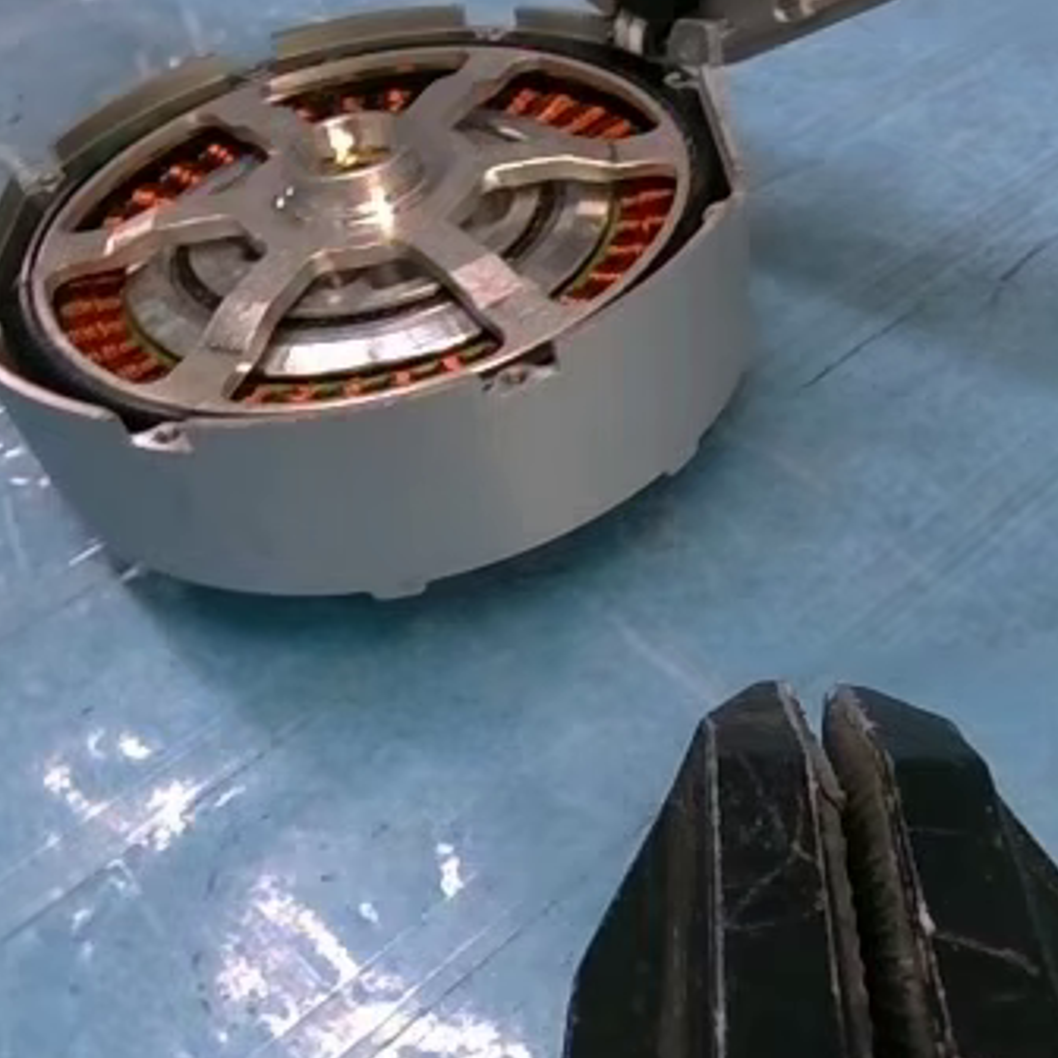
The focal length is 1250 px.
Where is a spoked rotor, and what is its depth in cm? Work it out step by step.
Pixel: (351, 218)
Opposite edges: (22, 290), (691, 165)
Size in the image = sqrt((691 - 22)^2 + (290 - 165)^2) = 681 px
Real size: about 8.1 cm
Depth = focal length * real size / size in the image = 1250 * 8.1 / 681 = 14.9 cm
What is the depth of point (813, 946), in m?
0.067
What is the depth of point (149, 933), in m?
0.124
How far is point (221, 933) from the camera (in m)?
0.123
